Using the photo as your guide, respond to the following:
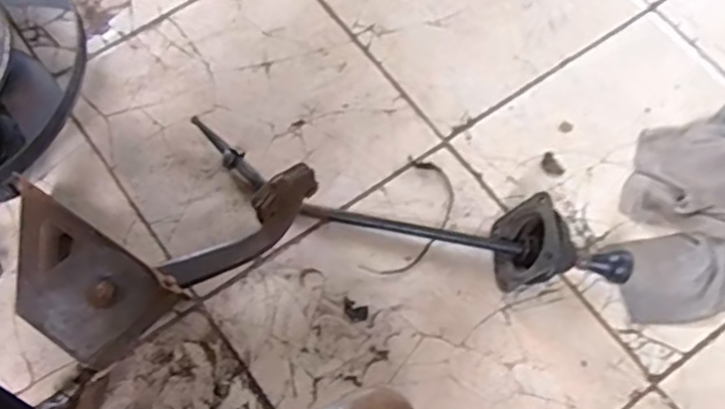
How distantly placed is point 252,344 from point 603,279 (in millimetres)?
447

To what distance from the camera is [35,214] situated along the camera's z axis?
2.365 ft

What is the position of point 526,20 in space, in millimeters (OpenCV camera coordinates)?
(226, -257, 989)

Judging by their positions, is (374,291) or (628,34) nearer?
(374,291)

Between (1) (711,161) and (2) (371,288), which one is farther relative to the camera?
(1) (711,161)

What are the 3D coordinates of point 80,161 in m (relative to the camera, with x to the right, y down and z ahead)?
(-0.369, -0.056, 0.813)

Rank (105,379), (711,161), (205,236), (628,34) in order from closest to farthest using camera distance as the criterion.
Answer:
(105,379) < (205,236) < (711,161) < (628,34)

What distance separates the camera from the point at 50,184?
79.9 centimetres

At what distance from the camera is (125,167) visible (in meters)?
0.826

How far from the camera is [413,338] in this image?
79.4 cm

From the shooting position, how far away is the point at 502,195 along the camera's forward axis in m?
0.886

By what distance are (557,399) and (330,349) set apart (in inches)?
10.80

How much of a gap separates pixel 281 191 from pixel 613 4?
1.952 feet

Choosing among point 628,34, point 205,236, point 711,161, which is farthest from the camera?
point 628,34

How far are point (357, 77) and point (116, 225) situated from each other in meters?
0.385

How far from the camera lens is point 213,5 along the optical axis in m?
0.940

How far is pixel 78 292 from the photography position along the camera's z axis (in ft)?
2.273

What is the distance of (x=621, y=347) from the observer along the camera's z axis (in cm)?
82.4

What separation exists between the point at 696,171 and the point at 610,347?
261 mm

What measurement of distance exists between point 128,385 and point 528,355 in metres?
0.481

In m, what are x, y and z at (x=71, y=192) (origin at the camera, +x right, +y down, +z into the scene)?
(-0.376, -0.015, 0.799)

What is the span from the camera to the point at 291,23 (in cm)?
94.3
